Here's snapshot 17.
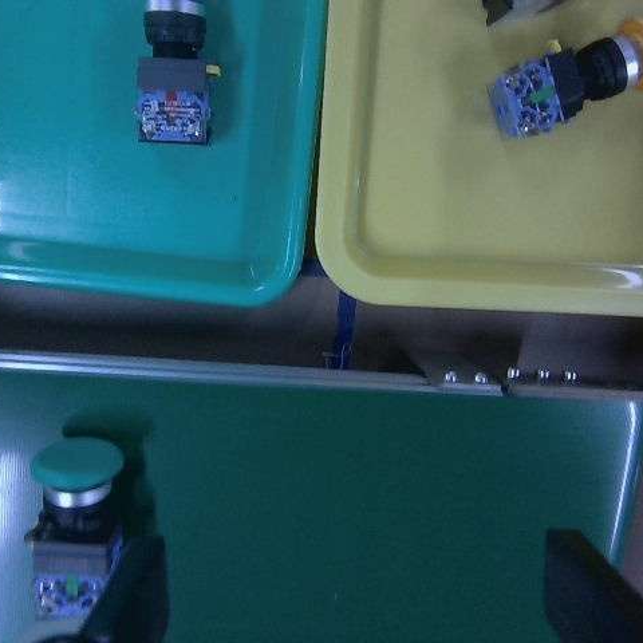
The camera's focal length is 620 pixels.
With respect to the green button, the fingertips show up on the right side of the frame.
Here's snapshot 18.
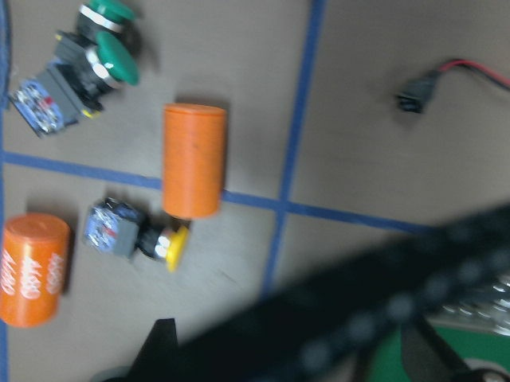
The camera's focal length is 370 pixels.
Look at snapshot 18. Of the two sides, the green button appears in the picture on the left.
